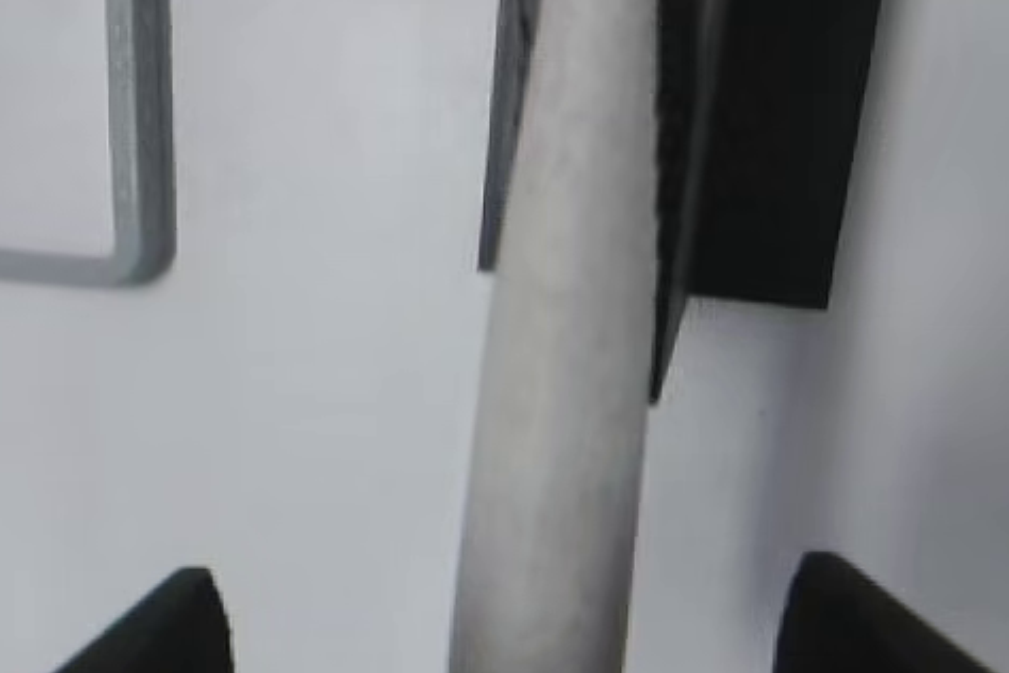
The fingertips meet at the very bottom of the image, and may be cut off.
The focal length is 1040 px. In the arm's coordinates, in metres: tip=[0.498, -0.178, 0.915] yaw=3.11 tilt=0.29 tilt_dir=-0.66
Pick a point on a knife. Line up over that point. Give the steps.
Knife: pixel (556, 384)
Where the gripper would land: (507, 649)
Gap right in the image ≈ 0.007 m
Gap up in the image ≈ 0.034 m
Image right, in the arm's axes = (cos(yaw), sin(yaw)) = (cos(3.11), sin(3.11)) = (-1.000, 0.032)
Image up, in the arm's axes = (-sin(yaw), cos(yaw)) = (-0.032, -1.000)
Move = gap right × image right + gap up × image up = 0.007 × (-1.000, 0.032) + 0.034 × (-0.032, -1.000) = (-0.008, -0.034) m
Target = tip + move = (0.498, -0.178) + (-0.008, -0.034) = (0.490, -0.212) m
Length of the move = √((-0.008)² + (-0.034)²) = 0.035 m
Lined up before the move (within 0.02 m)? 0.035 ≥ 0.02, so no
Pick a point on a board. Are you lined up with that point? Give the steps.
Board: pixel (780, 150)
Where the gripper would land: (507, 649)
Gap right in the image ≈ 0.031 m
Gap up in the image ≈ 0.056 m
Image right, in the arm's axes = (cos(yaw), sin(yaw)) = (cos(3.11), sin(3.11)) = (-1.000, 0.032)
Image up, in the arm's axes = (-sin(yaw), cos(yaw)) = (-0.032, -1.000)
Move = gap right × image right + gap up × image up = 0.031 × (-1.000, 0.032) + 0.056 × (-0.032, -1.000) = (-0.033, -0.055) m
Target = tip + move = (0.498, -0.178) + (-0.033, -0.055) = (0.465, -0.233) m
Length of the move = √((-0.033)² + (-0.055)²) = 0.064 m
Lined up (within 0.02 m)? 0.064 ≥ 0.02, so no
